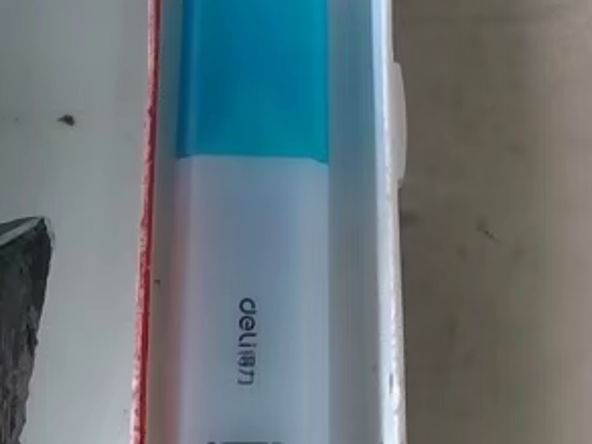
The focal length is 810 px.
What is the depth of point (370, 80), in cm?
13.2
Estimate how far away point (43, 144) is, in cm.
12.8
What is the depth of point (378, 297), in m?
0.126
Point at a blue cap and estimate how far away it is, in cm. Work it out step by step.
Pixel: (252, 82)
Edges: (183, 43), (327, 43)
Apparent size = 327 - 183 = 144 px
Actual size ~ 2.3 cm
Depth = focal length * actual size / apparent size = 810 * 2.3 / 144 = 12.9 cm
